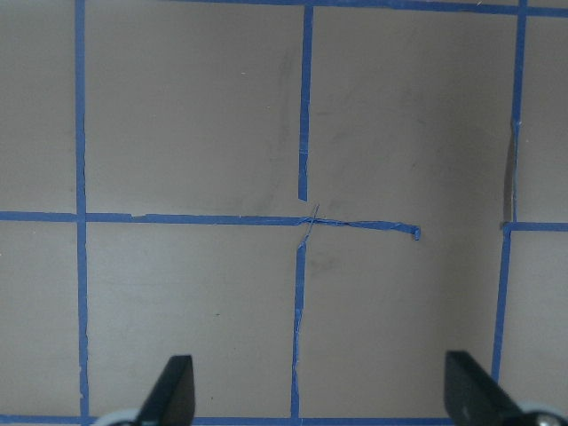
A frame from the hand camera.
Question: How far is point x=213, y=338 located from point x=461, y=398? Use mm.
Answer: 376 mm.

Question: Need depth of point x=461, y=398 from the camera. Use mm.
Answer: 132 mm.

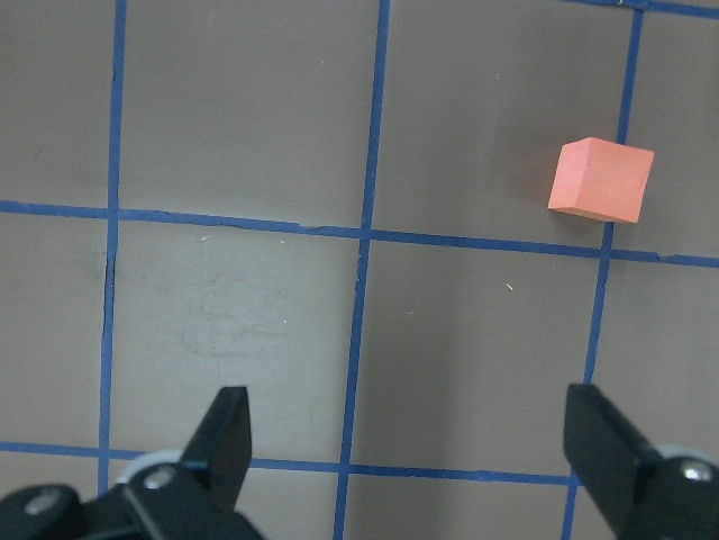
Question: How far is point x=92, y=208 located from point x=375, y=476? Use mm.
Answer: 380 mm.

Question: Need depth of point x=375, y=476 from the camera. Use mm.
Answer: 535 mm.

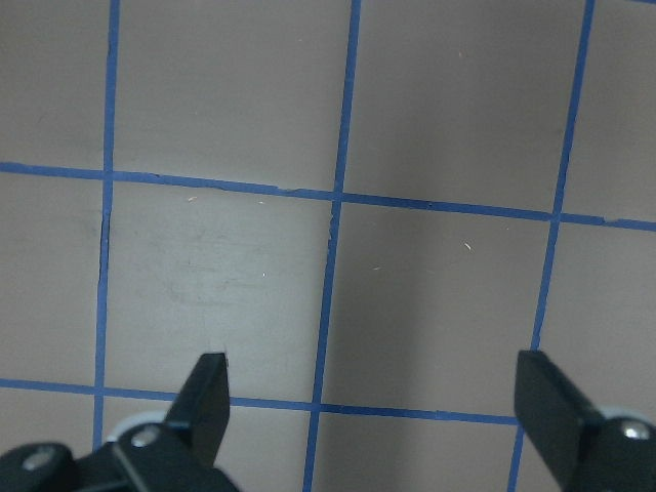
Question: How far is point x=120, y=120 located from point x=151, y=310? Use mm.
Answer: 200 mm.

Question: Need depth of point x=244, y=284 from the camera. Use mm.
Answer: 516 mm.

